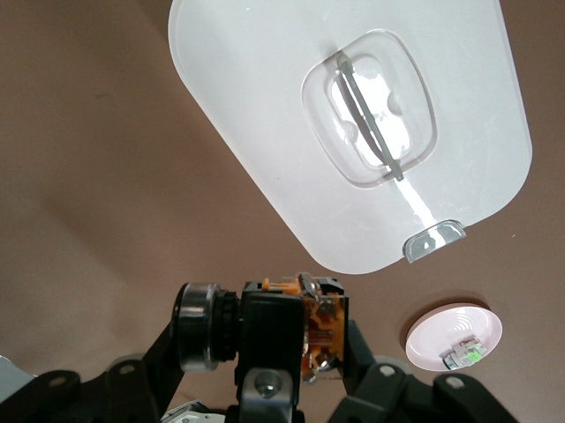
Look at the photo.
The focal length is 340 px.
> How far apart, point to point, are point column 222, row 129 and point column 321, row 300?
[A] 206 mm
[B] 362 mm
[C] 118 mm
[D] 634 mm
A
> How far apart, point to point, are point column 317, row 118 and point column 101, row 299?
[A] 501 mm
[B] 264 mm
[C] 139 mm
A
> How far apart, point to point, are point column 424, row 211 and point column 153, row 248?
[A] 229 mm
[B] 399 mm
B
> Give me the depth of point column 424, row 211.
[A] 54 mm
[B] 341 mm
[C] 185 mm
[D] 100 mm
B
> Which has more distance from the camera: point column 317, row 118 or point column 153, row 248?
[A] point column 317, row 118
[B] point column 153, row 248
B
> What depth does the camera see point column 321, row 300 at?
[A] 47 mm
[B] 78 mm
[C] 130 mm
[D] 218 mm
C
> Which one is more distant from the lens: point column 101, row 299 or point column 222, row 129?
[A] point column 222, row 129
[B] point column 101, row 299
B
